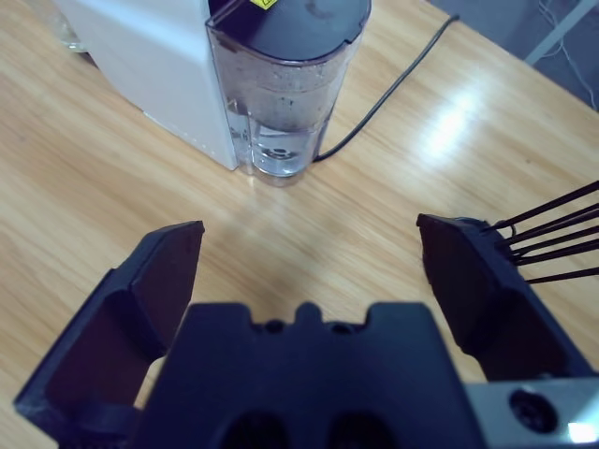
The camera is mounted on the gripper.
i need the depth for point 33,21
Approx. 0.334 meters
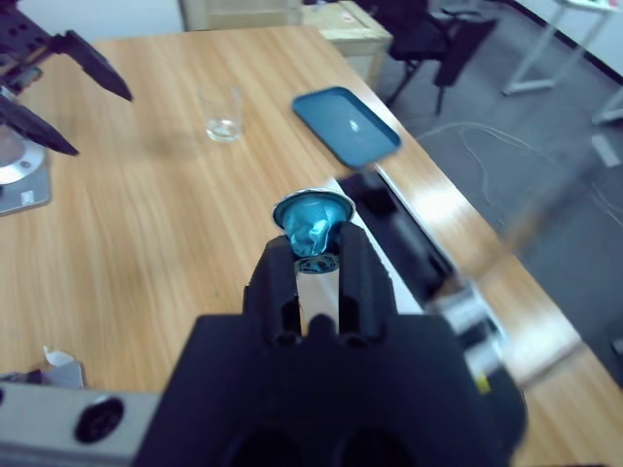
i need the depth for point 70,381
Approx. 0.322 meters
